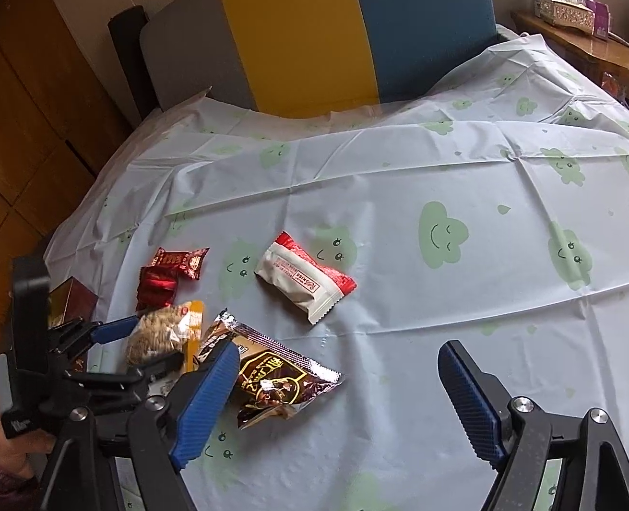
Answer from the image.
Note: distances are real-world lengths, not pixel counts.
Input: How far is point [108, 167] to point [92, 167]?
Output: They're about 55.1 cm apart.
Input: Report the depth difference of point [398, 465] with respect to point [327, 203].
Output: -14.4 cm, approximately.
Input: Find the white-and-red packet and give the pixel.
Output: [304, 279]
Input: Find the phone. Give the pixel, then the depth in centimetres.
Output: This image doesn't seem to have a phone in it.
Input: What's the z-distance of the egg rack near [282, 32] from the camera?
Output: This photo doesn't show any egg rack.
